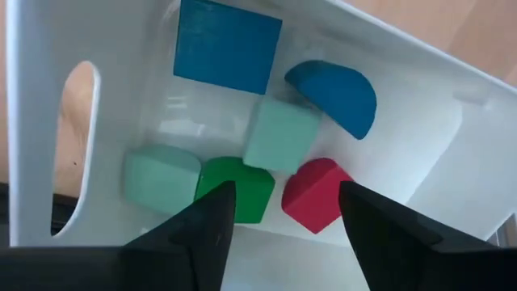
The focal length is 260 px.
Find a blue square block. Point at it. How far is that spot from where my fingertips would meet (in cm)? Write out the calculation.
Where the fingertips would meet: pixel (284, 194), depth ≈ 11.0 cm
Blue square block: pixel (227, 35), depth ≈ 10.3 cm
Forward = object depth - fingertip depth = 10.3 - 11.0 = -0.7 cm
Right of the fingertips ≈ -2.3 cm
Down from the fingertips ≈ -6.4 cm
Total distance = sqrt(forward^2 + right^2 + down^2) = sqrt((-0.7)^2 + (-2.3)^2 + (-6.4)^2) = 6.8 cm
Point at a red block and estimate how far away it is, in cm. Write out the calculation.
Position in the image: (311, 190)
Edges: (293, 218), (342, 169)
Span in the image = sqrt((342 - 293)^2 + (218 - 169)^2) = 69 px
Actual span ≈ 3.8 cm
Depth = focal length * actual span / span in the image = 260 * 3.8 / 69 = 14.3 cm
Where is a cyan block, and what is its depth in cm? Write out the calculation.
Position in the image: (162, 168)
Edges: (124, 169), (195, 186)
Span in the image = sqrt((195 - 124)^2 + (186 - 169)^2) = 73 px
Actual span ≈ 3.7 cm
Depth = focal length * actual span / span in the image = 260 * 3.7 / 73 = 13.2 cm
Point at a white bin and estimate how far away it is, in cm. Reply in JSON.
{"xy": [433, 158], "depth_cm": 17.0}
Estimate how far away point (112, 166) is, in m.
0.115
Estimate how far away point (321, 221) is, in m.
0.148
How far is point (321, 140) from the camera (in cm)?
15.5
